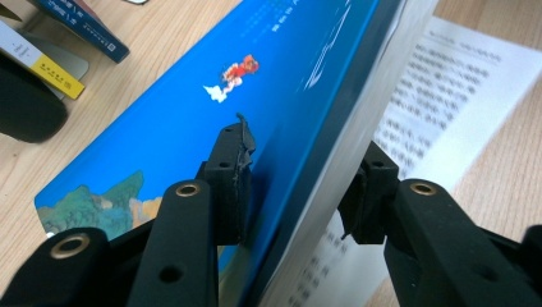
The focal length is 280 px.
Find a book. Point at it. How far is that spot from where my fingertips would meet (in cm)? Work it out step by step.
Where the fingertips would meet: at (296, 169), depth ≈ 11.2 cm
Book: at (17, 47), depth ≈ 17.8 cm
Forward = object depth - fingertip depth = 17.8 - 11.2 = 6.6 cm
Right of the fingertips ≈ -17.4 cm
Down from the fingertips ≈ -7.5 cm
Total distance = √(forward² + right² + down²) = √(6.6² + (-17.4)² + (-7.5)²) = 20.1 cm
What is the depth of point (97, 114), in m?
0.215
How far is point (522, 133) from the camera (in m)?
0.149
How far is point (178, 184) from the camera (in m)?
0.078
